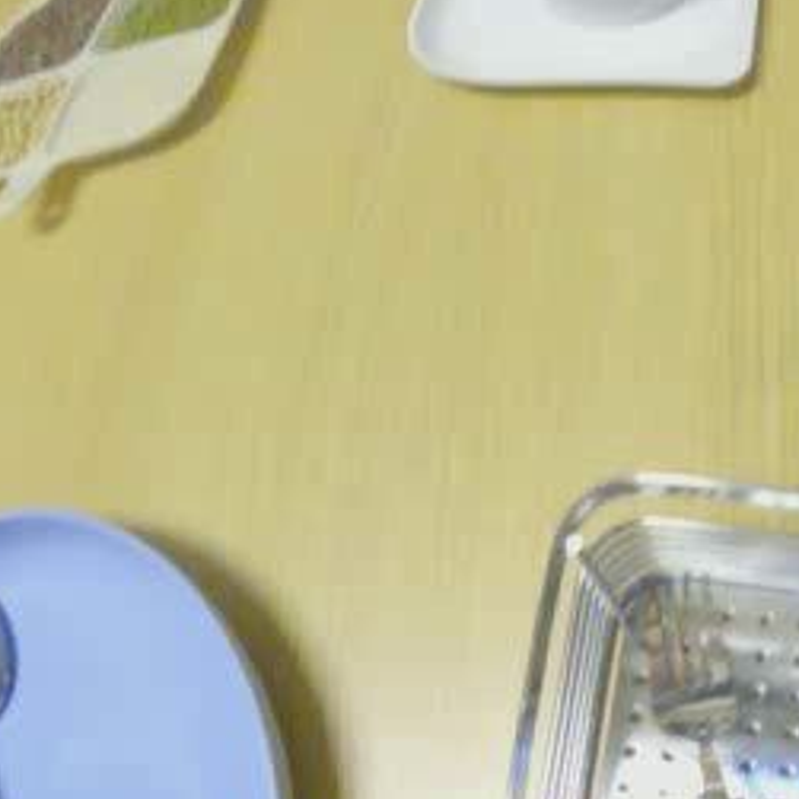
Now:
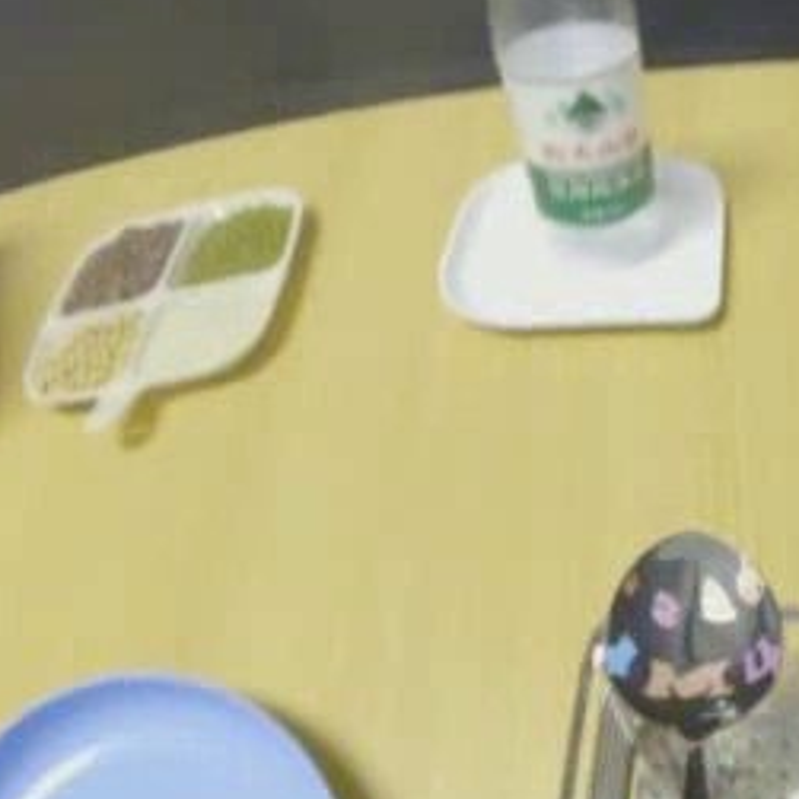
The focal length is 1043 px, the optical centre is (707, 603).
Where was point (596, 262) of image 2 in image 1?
[601, 15]
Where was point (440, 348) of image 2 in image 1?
[405, 108]
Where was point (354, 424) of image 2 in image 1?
[300, 196]
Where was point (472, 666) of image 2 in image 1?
[425, 493]
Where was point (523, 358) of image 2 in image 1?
[505, 120]
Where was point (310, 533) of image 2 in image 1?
[241, 326]
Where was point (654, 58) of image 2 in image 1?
out of view
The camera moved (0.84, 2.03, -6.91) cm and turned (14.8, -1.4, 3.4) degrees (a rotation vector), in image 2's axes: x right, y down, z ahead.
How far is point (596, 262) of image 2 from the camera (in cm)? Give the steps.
Match in image 1: (601, 15)
Lens distortion: too large to triangulate
Estimated depth ≈ 48.5 cm
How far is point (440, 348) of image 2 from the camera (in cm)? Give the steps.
Match in image 1: (405, 108)
Lens distortion: too large to triangulate
Estimated depth ≈ 47.5 cm
